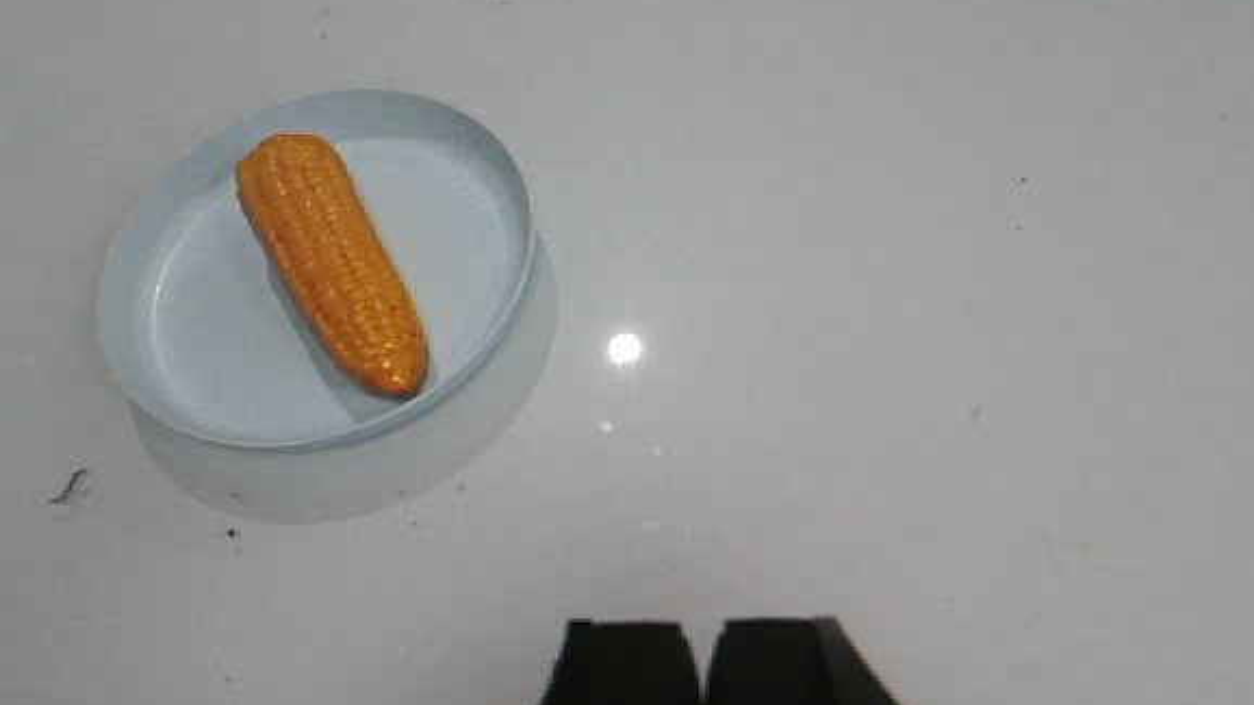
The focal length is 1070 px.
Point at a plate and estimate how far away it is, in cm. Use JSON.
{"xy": [209, 345], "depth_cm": 45.1}
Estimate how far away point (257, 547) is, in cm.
40.5
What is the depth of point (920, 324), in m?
0.427
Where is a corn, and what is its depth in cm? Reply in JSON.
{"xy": [296, 189], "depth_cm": 43.4}
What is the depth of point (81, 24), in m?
0.562
